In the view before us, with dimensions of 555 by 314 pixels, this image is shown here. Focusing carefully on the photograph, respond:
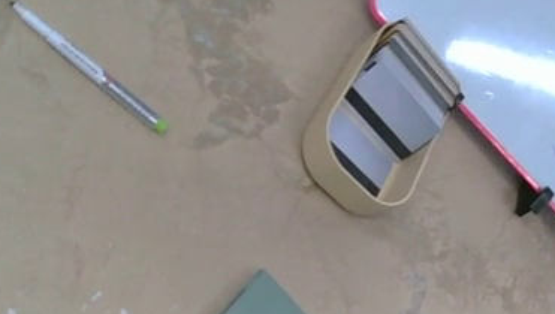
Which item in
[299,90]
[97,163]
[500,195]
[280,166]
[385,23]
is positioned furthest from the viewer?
[500,195]

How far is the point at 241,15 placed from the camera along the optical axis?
572 millimetres

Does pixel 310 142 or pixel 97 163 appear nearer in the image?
pixel 97 163

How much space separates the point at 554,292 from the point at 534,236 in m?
0.065

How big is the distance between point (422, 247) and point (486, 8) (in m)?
0.248

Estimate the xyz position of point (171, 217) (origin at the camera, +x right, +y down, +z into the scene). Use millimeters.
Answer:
(-77, 45, 470)

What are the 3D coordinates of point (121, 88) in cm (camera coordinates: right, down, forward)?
(-11.1, -4.7, 47.6)

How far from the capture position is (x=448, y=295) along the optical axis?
600mm

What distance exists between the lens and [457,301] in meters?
0.604

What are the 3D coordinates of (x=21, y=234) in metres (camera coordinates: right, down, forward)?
(-0.162, 0.049, 0.409)

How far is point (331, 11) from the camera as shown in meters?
0.638

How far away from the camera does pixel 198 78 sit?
1.720 feet

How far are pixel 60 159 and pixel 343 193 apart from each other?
0.759ft

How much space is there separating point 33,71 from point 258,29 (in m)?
0.202

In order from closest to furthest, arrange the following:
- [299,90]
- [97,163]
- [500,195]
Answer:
[97,163]
[299,90]
[500,195]

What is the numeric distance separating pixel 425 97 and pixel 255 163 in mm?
176

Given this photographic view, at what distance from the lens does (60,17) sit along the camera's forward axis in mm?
476

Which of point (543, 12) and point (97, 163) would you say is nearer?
point (97, 163)

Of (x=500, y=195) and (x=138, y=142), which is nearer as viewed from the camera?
(x=138, y=142)

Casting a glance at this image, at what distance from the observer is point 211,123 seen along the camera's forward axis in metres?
0.517

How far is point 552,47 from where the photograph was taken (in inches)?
26.22

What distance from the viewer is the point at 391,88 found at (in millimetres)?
580

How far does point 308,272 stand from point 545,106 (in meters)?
0.331
